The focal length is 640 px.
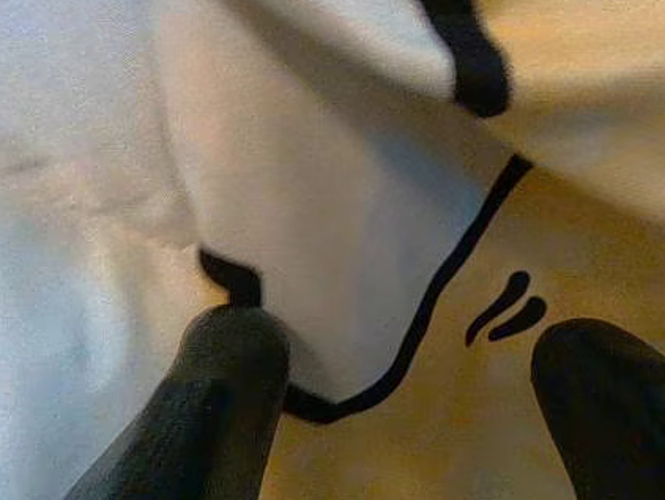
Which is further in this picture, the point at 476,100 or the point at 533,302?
the point at 533,302

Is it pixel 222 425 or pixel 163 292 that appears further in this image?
pixel 163 292

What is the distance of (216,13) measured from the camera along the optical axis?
0.080 meters

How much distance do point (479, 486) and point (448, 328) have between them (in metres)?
0.057

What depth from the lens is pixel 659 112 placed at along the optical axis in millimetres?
80

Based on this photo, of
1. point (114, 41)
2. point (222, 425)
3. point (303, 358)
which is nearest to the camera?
point (222, 425)

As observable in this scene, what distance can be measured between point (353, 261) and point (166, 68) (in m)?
0.039

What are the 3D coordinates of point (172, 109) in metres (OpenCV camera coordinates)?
(-0.022, -0.019, 0.089)

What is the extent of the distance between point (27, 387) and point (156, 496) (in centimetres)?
4.6

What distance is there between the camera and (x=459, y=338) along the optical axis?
0.123 m

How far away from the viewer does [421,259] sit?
4.26 inches

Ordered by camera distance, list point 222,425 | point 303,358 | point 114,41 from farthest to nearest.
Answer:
point 303,358
point 114,41
point 222,425

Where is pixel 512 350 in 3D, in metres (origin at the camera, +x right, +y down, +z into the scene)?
(0.036, 0.020, 0.125)

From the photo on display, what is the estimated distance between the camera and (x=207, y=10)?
0.080 m

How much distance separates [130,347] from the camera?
10.2 centimetres

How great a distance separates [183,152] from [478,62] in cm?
4.2

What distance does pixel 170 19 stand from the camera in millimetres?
84

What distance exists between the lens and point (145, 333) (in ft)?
0.337

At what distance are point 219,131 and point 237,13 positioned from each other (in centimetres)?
1.6

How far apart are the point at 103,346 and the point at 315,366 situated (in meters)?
0.036

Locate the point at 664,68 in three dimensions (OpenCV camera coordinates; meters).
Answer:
(0.040, -0.022, 0.077)

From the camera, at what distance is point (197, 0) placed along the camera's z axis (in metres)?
0.080

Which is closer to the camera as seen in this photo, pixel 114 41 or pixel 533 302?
pixel 114 41
